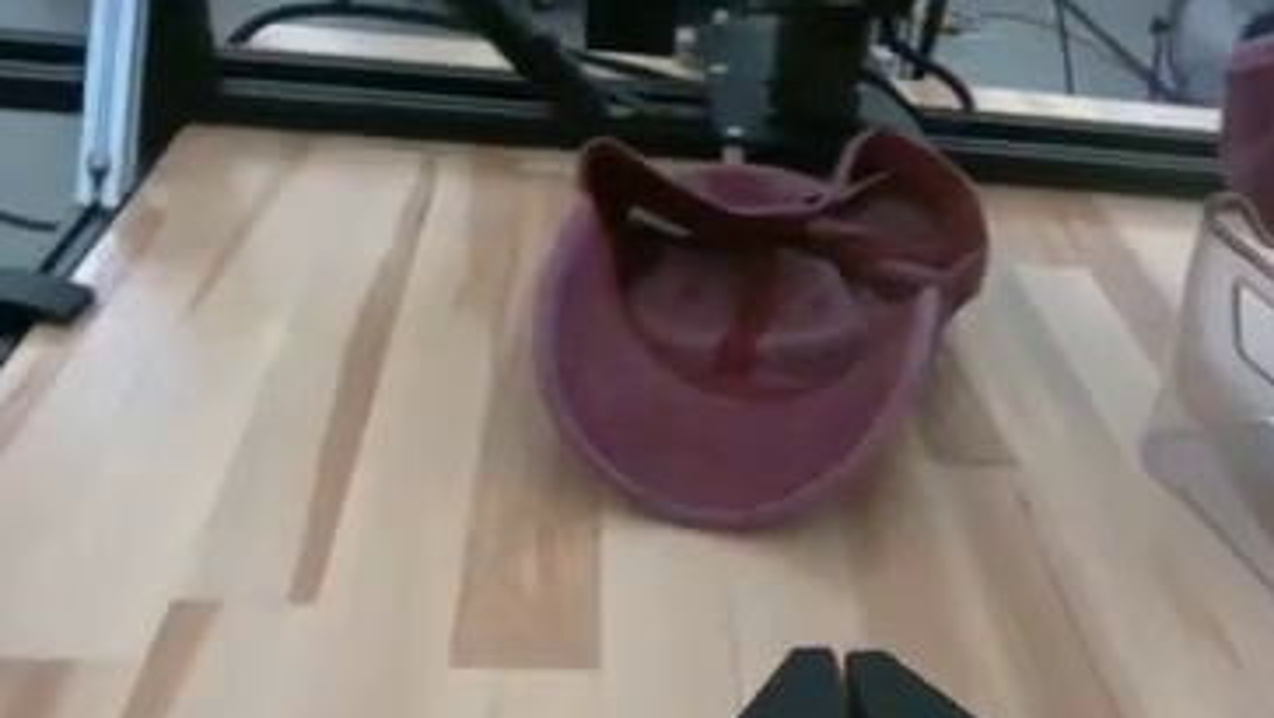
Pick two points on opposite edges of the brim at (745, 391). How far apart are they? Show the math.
Physical size ≈ 13.6 cm
Endpoints: (537, 339), (897, 430)
Apparent size = √((897 − 537)² + (430 − 339)²) = 371 px
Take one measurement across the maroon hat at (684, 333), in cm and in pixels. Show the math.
Physical size ≈ 16.2 cm
Endpoints: (536, 339), (942, 324)
Apparent size = √((942 − 536)² + (339 − 324)²) = 406 px
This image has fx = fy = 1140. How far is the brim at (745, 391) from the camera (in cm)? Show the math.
Depth = focal length × physical size / apparent size = 1140 × 13.6 / 371 = 41.8 cm
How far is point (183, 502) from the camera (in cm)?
38.8
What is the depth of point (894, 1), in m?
0.619
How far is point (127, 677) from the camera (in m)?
0.327
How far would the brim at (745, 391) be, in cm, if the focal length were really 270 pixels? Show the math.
Depth = focal length × physical size / apparent size = 270 × 13.6 / 371 = 9.9 cm
